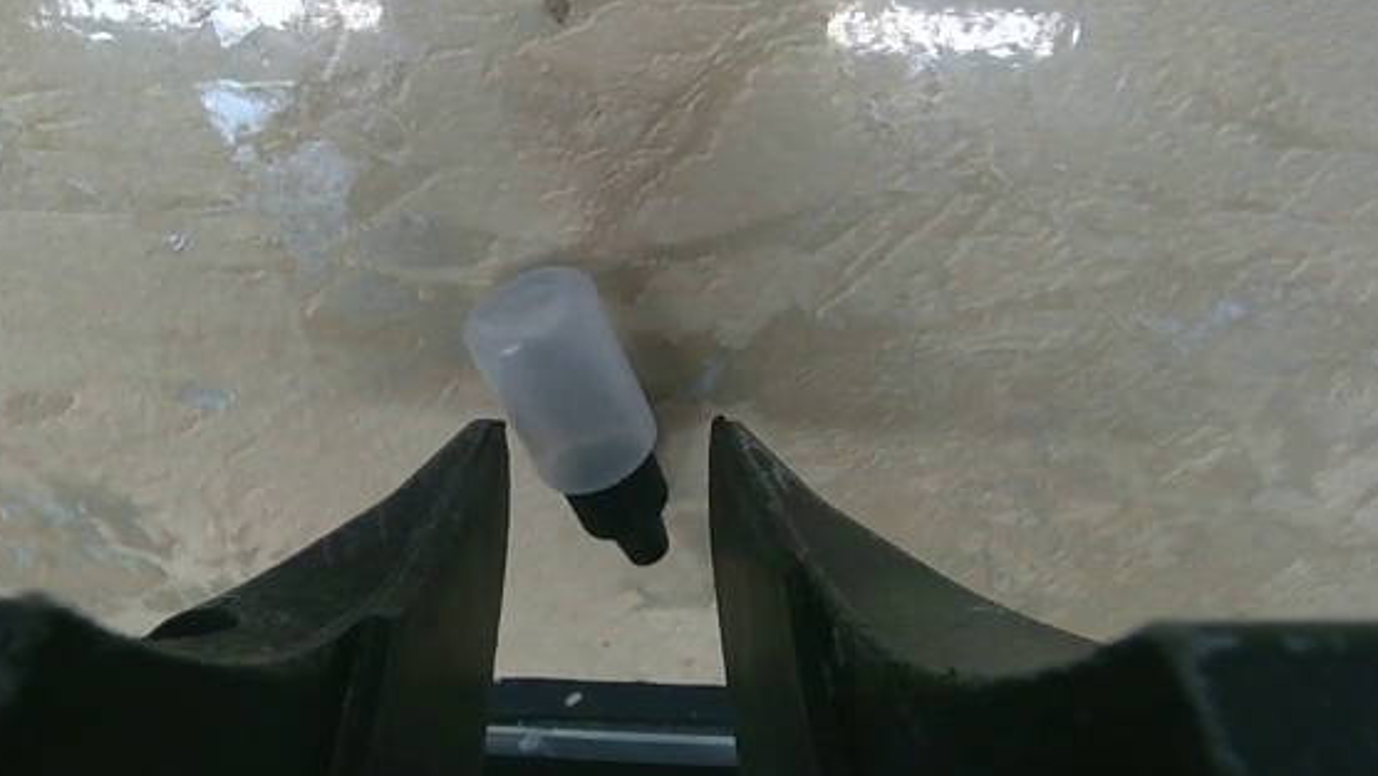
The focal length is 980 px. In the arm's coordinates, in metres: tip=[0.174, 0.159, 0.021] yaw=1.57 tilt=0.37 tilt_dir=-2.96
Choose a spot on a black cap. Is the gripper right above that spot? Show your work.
Black cap: pixel (623, 514)
Spot straight below the gripper: (607, 442)
Offset right in the picture ≈ 0.002 m
Offset up in the picture ≈ -0.014 m
Picture right, in the arm's axes = (cos(yaw), sin(yaw)) = (cos(1.57), sin(1.57)) = (0.001, 1.000)
Picture up, in the arm's axes = (-sin(yaw), cos(yaw)) = (-1.000, 0.001)
Move = offset right × picture right + offset up × picture up = 0.002 × (0.001, 1.000) + (-0.014) × (-1.000, 0.001) = (0.014, 0.002) m
New position = tip + move = (0.174, 0.159) + (0.014, 0.002) = (0.188, 0.161) m
Distance to move = √(0.014² + 0.002²) = 0.014 m
Lined up (within 0.02 m)? 0.014 < 0.02, so yes
